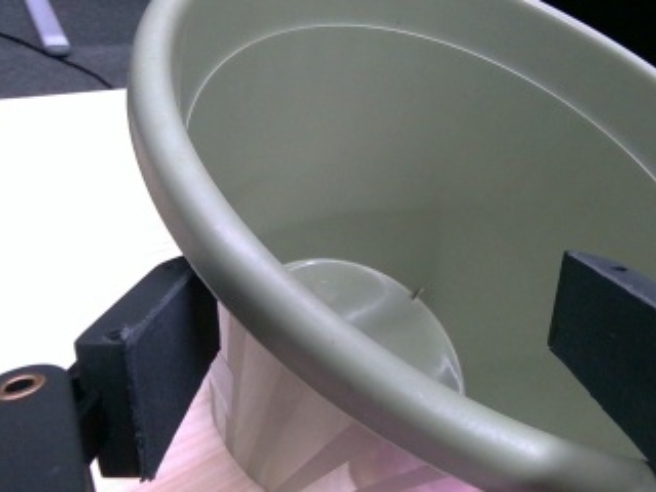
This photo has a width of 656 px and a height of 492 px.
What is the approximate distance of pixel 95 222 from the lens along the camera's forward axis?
30.3 cm

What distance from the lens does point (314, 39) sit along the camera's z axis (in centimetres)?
18.8

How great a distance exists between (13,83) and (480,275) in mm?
1544

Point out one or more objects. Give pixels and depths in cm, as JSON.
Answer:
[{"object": "bucket", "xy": [445, 206], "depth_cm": 23.1}]

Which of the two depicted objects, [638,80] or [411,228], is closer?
[638,80]

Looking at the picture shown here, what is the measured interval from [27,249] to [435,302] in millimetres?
247

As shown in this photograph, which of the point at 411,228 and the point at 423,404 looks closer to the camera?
the point at 423,404

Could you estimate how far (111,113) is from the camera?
1.215 feet

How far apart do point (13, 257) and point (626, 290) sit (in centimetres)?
31.1

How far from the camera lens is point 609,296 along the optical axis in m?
0.079

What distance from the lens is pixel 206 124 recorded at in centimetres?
16.0

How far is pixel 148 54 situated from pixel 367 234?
0.515 ft

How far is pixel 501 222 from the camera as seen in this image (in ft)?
0.722

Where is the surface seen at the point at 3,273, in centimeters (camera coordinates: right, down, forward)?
(-18.9, 1.6, 26.6)

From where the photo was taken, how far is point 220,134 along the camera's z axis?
6.72 inches

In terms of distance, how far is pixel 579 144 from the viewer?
0.663ft

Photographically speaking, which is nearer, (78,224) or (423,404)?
(423,404)

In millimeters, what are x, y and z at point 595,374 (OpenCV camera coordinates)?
(51, 24, 82)
